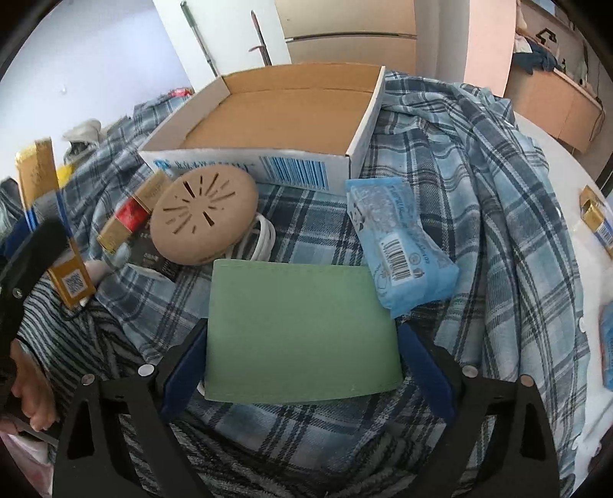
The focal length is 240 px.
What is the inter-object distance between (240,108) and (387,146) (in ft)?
0.679

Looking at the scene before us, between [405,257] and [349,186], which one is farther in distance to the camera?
[349,186]

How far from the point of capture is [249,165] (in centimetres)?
16.8

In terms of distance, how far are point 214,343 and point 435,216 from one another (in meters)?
0.154

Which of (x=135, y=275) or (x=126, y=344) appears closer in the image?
(x=126, y=344)

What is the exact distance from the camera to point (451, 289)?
0.103 meters

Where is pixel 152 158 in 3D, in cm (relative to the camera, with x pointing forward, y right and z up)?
(20.1, -16.7, 10.7)

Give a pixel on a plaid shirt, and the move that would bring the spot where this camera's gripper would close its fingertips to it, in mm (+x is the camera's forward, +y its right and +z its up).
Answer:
[478,199], offset (-1, 120, 76)

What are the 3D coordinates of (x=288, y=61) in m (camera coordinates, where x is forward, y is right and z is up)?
(1.118, -0.111, 1.237)

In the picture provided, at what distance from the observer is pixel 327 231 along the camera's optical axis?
15.4cm

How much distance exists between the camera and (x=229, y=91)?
0.953 feet

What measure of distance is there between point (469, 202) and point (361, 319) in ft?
0.362

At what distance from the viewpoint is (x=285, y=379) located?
0.302 ft

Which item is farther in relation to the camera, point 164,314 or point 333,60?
point 333,60

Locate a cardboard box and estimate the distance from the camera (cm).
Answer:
(276, 111), 24.1 cm

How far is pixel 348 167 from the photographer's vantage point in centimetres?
13.8

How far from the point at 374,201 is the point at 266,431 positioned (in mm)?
140

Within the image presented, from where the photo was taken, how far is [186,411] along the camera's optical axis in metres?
0.101

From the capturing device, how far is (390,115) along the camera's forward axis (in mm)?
209
